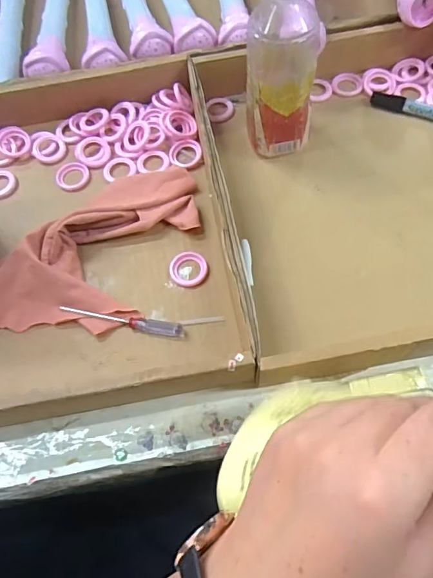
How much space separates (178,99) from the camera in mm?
532

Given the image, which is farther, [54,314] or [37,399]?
[54,314]

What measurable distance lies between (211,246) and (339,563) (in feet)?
1.10

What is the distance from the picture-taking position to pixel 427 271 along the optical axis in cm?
43.7

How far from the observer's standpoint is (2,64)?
577 millimetres

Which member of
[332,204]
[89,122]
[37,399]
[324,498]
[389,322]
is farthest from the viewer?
[89,122]

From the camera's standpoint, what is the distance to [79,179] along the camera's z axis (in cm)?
51.6

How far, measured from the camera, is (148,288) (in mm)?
448

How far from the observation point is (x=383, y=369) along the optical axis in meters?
0.41

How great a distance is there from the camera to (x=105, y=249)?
473 millimetres

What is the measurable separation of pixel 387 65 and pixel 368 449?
0.54 m

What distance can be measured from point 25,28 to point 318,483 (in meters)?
0.70

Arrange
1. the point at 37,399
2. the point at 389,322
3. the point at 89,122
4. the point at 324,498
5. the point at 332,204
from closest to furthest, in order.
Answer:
the point at 324,498 → the point at 37,399 → the point at 389,322 → the point at 332,204 → the point at 89,122

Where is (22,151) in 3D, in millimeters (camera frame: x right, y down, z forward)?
(-228, -161, 537)

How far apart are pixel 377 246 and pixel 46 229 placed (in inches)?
13.21

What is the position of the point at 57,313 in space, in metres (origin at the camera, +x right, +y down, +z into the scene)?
(-0.152, 0.024, 0.437)

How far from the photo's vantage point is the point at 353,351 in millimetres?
358

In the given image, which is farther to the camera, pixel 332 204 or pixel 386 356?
pixel 332 204

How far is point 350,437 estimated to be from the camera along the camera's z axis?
0.615 feet

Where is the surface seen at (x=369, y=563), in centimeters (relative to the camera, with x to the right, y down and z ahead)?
(5.6, 10.0, 16.7)

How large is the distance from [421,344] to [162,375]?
0.20 m

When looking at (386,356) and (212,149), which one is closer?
(386,356)

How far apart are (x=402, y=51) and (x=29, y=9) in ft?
1.67
